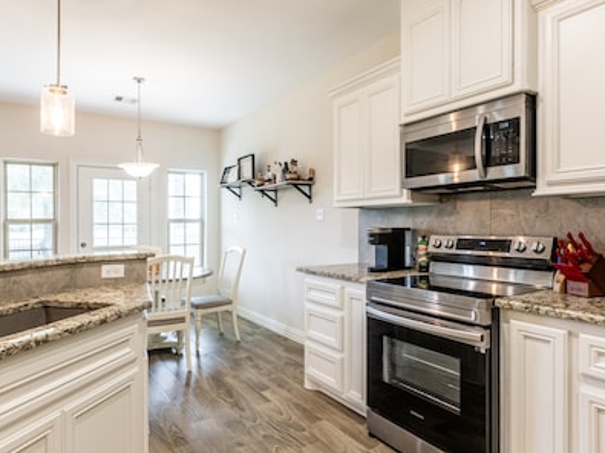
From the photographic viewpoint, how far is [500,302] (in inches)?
70.8

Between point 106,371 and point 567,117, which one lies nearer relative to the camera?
point 106,371

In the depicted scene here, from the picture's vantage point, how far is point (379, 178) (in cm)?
287

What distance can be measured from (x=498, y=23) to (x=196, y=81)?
2.92m

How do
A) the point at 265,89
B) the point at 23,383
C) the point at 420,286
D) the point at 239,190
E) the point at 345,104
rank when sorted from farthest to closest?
the point at 239,190, the point at 265,89, the point at 345,104, the point at 420,286, the point at 23,383

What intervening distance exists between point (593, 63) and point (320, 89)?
2.49m

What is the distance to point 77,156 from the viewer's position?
510cm

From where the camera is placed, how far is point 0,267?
1726 millimetres

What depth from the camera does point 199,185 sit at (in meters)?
6.06

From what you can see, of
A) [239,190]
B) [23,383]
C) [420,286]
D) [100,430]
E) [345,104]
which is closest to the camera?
[23,383]

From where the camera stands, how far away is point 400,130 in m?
2.67

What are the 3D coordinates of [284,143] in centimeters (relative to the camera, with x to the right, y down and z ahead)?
(-21, -90, 456)

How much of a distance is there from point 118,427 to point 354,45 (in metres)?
3.12

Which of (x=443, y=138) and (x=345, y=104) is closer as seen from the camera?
(x=443, y=138)

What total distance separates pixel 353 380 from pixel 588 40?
215 centimetres

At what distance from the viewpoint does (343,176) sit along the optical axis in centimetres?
318

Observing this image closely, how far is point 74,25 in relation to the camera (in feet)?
9.77

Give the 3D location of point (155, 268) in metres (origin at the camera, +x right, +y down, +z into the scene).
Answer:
(-1.32, 0.38, 3.68)

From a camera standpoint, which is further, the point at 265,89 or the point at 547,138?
the point at 265,89

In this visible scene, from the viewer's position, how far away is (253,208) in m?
5.18

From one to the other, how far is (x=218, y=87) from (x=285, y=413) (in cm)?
324

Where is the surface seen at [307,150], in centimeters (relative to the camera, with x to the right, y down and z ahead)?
(4, -75, 418)

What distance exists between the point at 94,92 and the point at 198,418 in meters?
3.57
